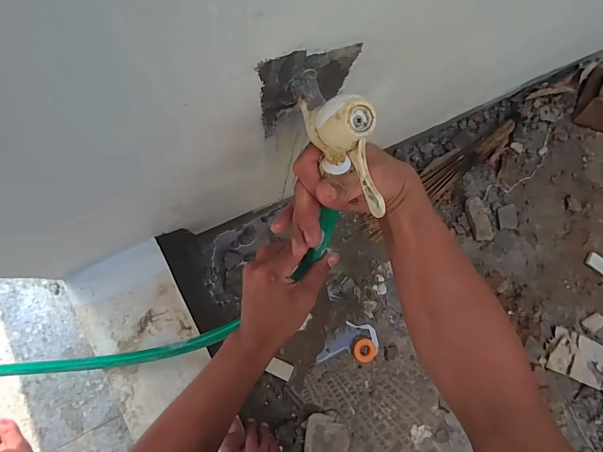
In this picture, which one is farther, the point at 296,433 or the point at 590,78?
the point at 590,78

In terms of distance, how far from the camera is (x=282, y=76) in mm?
293

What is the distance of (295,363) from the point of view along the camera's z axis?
795 millimetres

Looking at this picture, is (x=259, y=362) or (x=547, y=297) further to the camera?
(x=547, y=297)

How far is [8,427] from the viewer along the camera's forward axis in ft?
2.42

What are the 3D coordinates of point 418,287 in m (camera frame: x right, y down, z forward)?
(0.116, 0.062, 0.353)

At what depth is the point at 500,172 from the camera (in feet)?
2.90

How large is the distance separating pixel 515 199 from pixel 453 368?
0.69 m

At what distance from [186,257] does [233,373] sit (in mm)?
422

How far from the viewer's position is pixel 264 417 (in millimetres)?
753

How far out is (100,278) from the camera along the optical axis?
56.1 cm

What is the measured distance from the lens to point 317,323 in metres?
0.81

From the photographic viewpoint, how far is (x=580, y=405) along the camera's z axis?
2.805ft

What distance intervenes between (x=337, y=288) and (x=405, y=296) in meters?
0.47

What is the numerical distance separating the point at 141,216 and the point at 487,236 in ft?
2.44

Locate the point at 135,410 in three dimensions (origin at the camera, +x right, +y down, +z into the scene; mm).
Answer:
(-254, 282, 548)

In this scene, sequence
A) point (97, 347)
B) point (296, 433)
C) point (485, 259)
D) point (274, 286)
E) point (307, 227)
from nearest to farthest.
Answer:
1. point (307, 227)
2. point (274, 286)
3. point (97, 347)
4. point (296, 433)
5. point (485, 259)

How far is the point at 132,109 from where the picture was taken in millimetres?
540

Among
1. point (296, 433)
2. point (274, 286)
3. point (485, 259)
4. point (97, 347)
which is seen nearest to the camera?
point (274, 286)

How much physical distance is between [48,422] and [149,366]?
0.40 m

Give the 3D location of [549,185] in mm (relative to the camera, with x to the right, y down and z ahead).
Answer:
(618, -100, 883)

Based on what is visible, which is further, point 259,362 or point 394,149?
point 394,149

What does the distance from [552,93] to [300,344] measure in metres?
0.88
